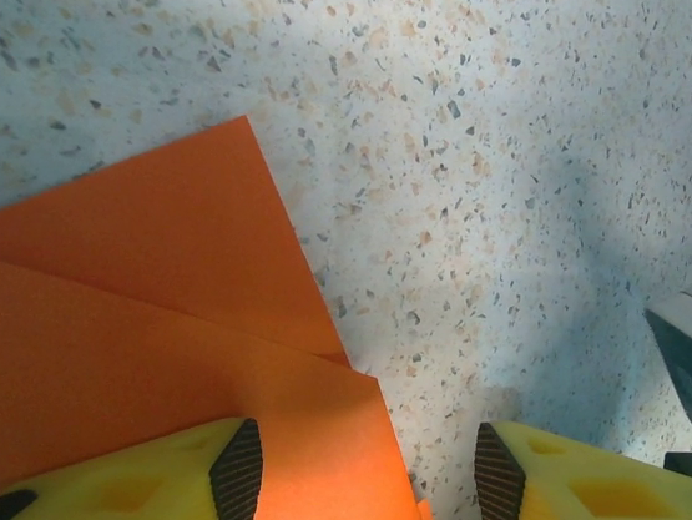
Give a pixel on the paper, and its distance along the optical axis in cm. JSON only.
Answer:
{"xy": [148, 303], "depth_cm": 7.9}

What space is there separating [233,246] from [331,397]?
38mm

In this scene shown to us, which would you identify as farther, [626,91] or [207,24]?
[626,91]

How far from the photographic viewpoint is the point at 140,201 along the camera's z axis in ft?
0.255

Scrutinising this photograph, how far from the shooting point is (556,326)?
6.10 inches

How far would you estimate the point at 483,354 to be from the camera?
13.5 centimetres

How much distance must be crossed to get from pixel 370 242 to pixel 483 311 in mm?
44

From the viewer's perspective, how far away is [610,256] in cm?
17.1

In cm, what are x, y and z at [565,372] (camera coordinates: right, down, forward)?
(7.4, 3.8, 16.1)

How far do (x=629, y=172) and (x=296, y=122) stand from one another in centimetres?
13.7

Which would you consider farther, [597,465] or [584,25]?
[584,25]

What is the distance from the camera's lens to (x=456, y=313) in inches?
5.01

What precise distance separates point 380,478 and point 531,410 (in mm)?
64

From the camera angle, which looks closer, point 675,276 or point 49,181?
point 49,181

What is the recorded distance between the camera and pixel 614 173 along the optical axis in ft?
0.548

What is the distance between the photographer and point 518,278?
0.141 meters

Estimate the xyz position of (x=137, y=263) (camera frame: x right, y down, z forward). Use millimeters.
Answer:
(-33, 1, 78)

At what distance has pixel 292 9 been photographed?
9.2 centimetres
